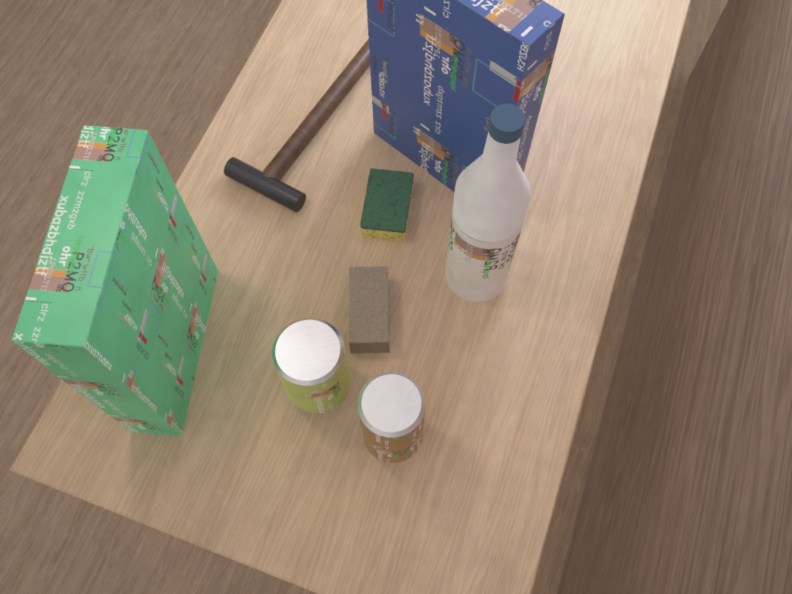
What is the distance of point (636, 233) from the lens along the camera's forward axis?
189.9 centimetres

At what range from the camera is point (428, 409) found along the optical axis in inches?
33.00

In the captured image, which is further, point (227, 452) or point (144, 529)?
point (144, 529)

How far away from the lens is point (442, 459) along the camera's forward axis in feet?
2.671

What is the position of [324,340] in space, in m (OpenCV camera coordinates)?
(-0.073, 0.045, 0.756)

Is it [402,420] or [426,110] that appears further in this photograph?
[426,110]

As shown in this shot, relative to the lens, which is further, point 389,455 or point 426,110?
point 426,110

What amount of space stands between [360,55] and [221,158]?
0.789 feet

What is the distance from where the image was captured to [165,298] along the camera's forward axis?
74.0 centimetres

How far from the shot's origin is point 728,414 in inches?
33.64

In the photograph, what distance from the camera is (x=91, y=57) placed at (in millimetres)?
2160

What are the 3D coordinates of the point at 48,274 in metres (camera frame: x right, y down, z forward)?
(-0.282, -0.018, 0.599)

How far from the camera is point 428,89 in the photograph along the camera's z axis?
32.65 inches

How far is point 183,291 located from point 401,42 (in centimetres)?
35.7

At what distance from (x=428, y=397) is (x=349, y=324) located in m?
0.123

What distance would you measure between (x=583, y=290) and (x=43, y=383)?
1.371 meters

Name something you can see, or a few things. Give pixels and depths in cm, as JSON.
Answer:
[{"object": "box", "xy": [369, 310], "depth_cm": 85.2}]

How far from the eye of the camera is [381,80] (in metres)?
0.886
